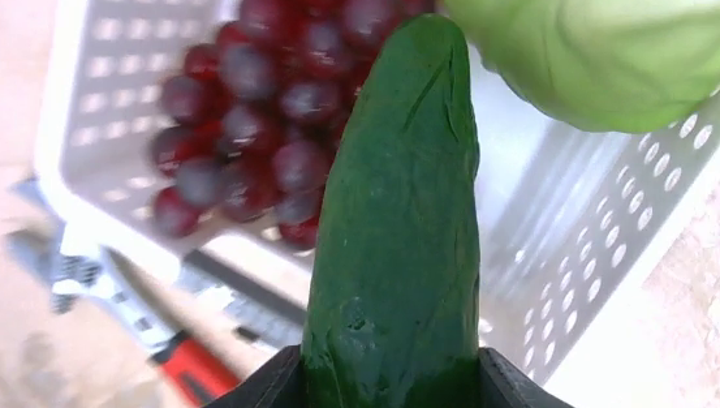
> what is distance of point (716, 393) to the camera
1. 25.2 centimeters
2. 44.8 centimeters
1. 25.2 centimeters
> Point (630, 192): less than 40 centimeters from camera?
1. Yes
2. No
1. Yes
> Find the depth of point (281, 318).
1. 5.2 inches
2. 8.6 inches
2. 8.6 inches
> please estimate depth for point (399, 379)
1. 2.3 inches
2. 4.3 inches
2. 4.3 inches
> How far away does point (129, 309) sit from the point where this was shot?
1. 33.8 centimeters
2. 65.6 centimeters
1. 33.8 centimeters
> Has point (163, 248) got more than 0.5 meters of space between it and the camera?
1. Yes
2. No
2. No
